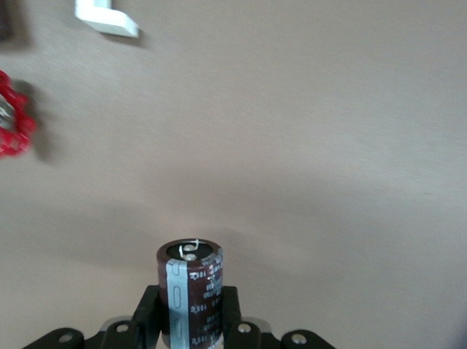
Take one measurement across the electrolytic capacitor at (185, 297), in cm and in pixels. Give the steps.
Physical size: about 2.7 cm
Opposite edges: (163, 298), (222, 296)
Apparent size = sqrt((222 - 163)^2 + (298 - 296)^2) = 59 px
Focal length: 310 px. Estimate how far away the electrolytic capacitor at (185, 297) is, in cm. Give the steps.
Distance = focal length * physical size / apparent size = 310 * 2.7 / 59 = 14.2 cm
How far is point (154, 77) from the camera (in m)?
0.197
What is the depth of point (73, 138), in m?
0.203
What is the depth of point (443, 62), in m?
0.205
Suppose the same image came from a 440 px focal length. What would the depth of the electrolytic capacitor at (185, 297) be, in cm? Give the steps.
Distance = focal length * physical size / apparent size = 440 * 2.7 / 59 = 20.1 cm
